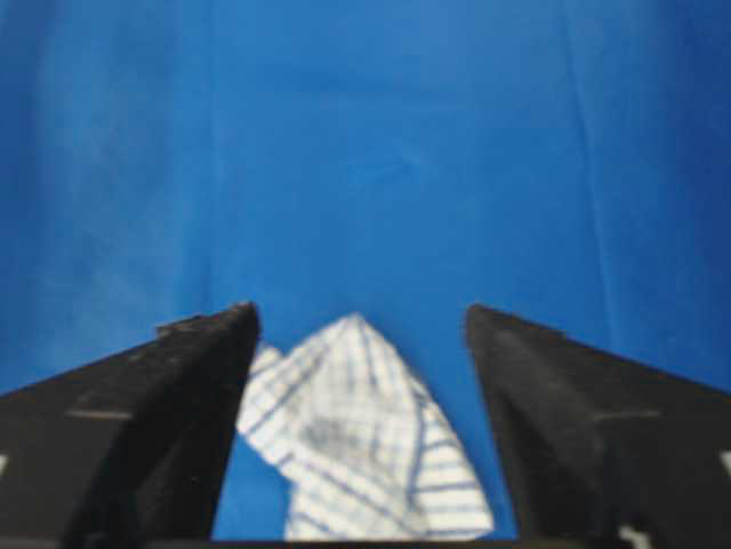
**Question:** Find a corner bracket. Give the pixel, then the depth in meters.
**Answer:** I'd need a view that shows the corner bracket, and this one doesn't.

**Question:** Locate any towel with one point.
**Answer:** (355, 447)

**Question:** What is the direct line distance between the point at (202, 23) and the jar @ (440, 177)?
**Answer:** I don't see any jar in this image.

